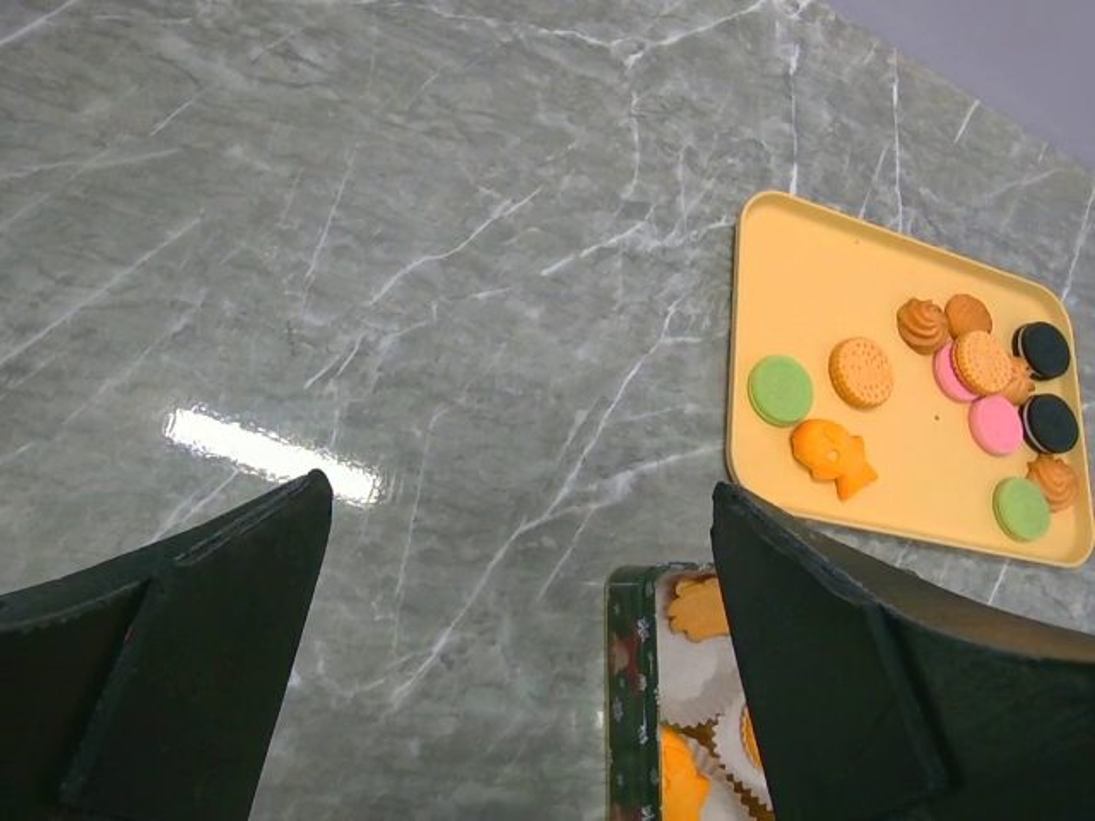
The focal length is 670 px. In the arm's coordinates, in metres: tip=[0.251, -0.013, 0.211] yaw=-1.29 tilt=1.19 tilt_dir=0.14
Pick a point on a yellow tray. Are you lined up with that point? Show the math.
Yellow tray: pixel (806, 257)
Spot straight below the gripper: (394, 555)
Gap right in the image ≈ 0.266 m
Gap up in the image ≈ 0.215 m
Image right, in the arm's axes = (cos(yaw), sin(yaw)) = (cos(-1.29), sin(-1.29)) = (0.277, -0.961)
Image up, in the arm's axes = (-sin(yaw), cos(yaw)) = (0.961, 0.277)
Move = gap right * image right + gap up * image up = 0.266 * (0.277, -0.961) + 0.215 * (0.961, 0.277) = (0.280, -0.196) m
Goal = tip + move = (0.251, -0.013) + (0.280, -0.196) = (0.531, -0.209) m
Distance to move = sqrt(0.280^2 + (-0.196)^2) = 0.342 m
Lined up (within 0.02 m)? 0.342 >= 0.02, so no
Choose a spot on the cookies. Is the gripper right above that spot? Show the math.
Cookies: pixel (859, 373)
Spot straight below the gripper: (394, 555)
Gap right in the image ≈ 0.291 m
Gap up in the image ≈ 0.129 m
Image right, in the arm's axes = (cos(yaw), sin(yaw)) = (cos(-1.29), sin(-1.29)) = (0.277, -0.961)
Image up, in the arm's axes = (-sin(yaw), cos(yaw)) = (0.961, 0.277)
Move = gap right * image right + gap up * image up = 0.291 * (0.277, -0.961) + 0.129 * (0.961, 0.277) = (0.205, -0.244) m
Goal = tip + move = (0.251, -0.013) + (0.205, -0.244) = (0.456, -0.257) m
Distance to move = sqrt(0.205^2 + (-0.244)^2) = 0.319 m
Lined up (within 0.02 m)? 0.319 >= 0.02, so no
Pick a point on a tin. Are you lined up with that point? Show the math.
Tin: pixel (630, 703)
Spot straight below the gripper: (394, 555)
Gap right in the image ≈ 0.115 m
Gap up in the image ≈ -0.068 m
Image right, in the arm's axes = (cos(yaw), sin(yaw)) = (cos(-1.29), sin(-1.29)) = (0.277, -0.961)
Image up, in the arm's axes = (-sin(yaw), cos(yaw)) = (0.961, 0.277)
Move = gap right * image right + gap up * image up = 0.115 * (0.277, -0.961) + (-0.068) * (0.961, 0.277) = (-0.033, -0.129) m
Goal = tip + move = (0.251, -0.013) + (-0.033, -0.129) = (0.218, -0.142) m
Distance to move = sqrt((-0.033)^2 + (-0.129)^2) = 0.133 m
Lined up (within 0.02 m)? 0.133 >= 0.02, so no
